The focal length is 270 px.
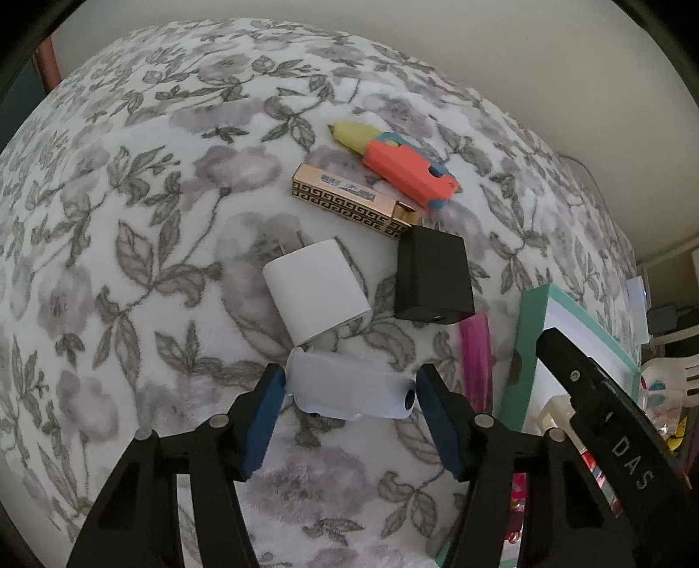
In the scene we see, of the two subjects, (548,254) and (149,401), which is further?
(548,254)

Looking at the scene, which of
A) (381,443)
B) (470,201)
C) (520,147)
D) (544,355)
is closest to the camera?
(544,355)

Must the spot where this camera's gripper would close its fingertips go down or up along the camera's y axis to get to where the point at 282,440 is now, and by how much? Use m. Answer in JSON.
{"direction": "down", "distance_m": 0.041}

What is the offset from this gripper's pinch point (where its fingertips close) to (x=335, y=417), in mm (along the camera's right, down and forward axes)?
(-7, 30, 7)

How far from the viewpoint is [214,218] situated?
14.8 cm

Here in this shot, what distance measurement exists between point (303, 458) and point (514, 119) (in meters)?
0.47

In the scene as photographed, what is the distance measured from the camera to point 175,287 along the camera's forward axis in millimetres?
133

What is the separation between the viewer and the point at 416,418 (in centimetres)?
14.7

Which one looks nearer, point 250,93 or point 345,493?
point 345,493

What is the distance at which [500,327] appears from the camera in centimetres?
17.7

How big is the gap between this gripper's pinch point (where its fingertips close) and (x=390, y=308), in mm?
49

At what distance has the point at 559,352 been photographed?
0.10 metres

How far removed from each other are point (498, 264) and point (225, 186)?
0.21m

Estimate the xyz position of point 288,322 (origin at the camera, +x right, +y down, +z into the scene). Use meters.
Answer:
(-0.028, 0.010, 0.123)

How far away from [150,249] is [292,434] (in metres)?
0.14

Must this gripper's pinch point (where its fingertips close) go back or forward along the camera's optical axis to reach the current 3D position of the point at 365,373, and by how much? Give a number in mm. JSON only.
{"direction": "back", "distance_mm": 24}

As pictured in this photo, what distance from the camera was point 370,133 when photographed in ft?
0.57

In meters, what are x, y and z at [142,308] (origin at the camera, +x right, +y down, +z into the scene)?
(-0.122, 0.005, 0.125)

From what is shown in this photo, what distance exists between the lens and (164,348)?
124mm

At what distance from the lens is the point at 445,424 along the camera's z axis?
0.08m

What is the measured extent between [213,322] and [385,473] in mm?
132

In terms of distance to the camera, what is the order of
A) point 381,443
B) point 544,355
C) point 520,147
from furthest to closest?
point 520,147
point 381,443
point 544,355

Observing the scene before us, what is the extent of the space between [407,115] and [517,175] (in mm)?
137

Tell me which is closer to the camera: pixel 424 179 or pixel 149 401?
pixel 149 401

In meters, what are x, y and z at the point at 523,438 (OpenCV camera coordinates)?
(0.058, 0.046, 0.067)

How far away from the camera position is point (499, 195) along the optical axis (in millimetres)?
211

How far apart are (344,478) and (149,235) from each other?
0.628 feet
